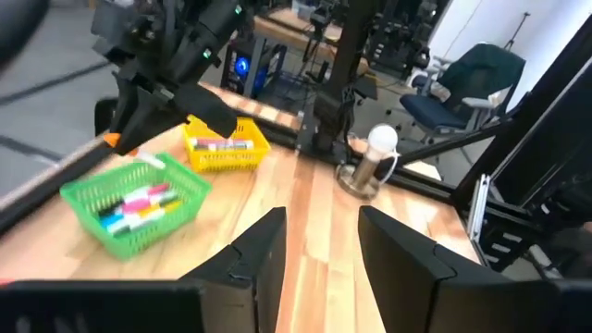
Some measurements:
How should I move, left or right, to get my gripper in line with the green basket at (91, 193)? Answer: left
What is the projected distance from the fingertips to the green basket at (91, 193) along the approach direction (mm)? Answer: 258
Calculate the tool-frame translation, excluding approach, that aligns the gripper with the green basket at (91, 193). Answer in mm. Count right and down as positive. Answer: (-283, 108)
